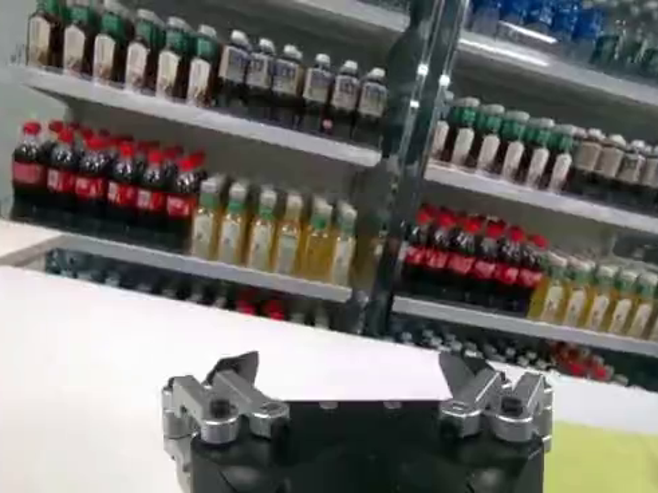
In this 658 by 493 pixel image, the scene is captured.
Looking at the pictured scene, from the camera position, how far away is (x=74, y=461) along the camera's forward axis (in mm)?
307

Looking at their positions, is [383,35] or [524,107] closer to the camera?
[383,35]

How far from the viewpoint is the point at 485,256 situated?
1239mm

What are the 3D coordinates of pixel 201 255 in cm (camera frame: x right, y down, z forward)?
(-32.6, 2.3, 112.9)

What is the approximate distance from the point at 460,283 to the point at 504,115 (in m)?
0.48

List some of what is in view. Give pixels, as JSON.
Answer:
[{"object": "shirt", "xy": [646, 462]}]

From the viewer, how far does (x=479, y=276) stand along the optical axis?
48.94 inches

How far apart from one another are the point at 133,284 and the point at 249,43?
2.374 ft

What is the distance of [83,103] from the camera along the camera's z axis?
1330mm

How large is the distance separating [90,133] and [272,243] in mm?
560

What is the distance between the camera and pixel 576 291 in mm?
1276

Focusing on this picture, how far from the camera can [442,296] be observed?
123.8 cm

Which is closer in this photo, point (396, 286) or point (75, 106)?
point (396, 286)

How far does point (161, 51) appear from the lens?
107.5 centimetres

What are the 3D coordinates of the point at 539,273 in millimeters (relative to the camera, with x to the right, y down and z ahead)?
(599, 79, 1259)

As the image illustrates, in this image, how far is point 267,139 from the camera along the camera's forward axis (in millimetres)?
1077

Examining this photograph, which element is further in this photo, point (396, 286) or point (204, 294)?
point (204, 294)

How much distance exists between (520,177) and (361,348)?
87.6 cm
